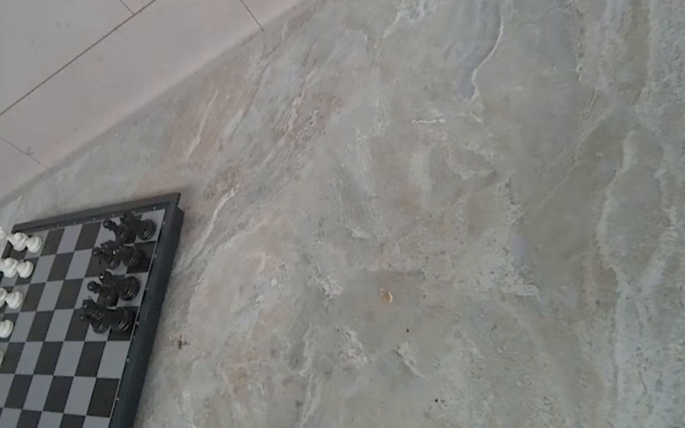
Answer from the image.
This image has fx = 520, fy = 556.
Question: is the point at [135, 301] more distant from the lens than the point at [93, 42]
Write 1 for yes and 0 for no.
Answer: 0

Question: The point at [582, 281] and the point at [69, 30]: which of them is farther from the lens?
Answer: the point at [69, 30]

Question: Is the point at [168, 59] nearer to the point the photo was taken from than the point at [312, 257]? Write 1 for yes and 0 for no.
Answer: 0

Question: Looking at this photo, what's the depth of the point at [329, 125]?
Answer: about 17.3 in

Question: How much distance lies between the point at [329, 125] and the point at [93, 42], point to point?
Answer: about 11.5 in

